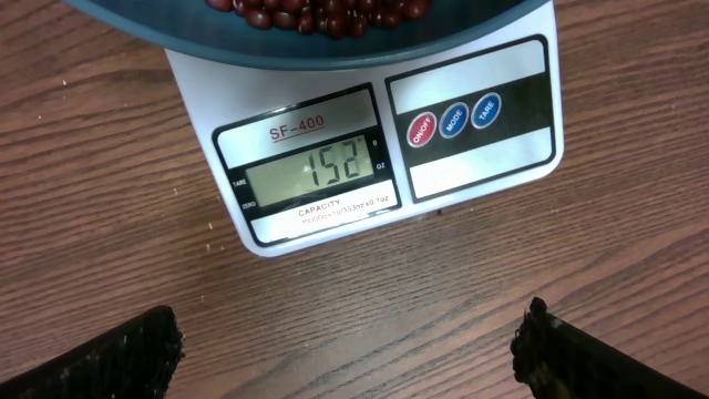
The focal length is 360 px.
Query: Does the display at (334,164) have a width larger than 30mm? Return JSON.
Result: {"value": false}
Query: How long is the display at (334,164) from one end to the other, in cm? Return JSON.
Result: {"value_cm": 5.2}
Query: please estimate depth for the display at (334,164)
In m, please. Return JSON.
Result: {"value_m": 0.155}
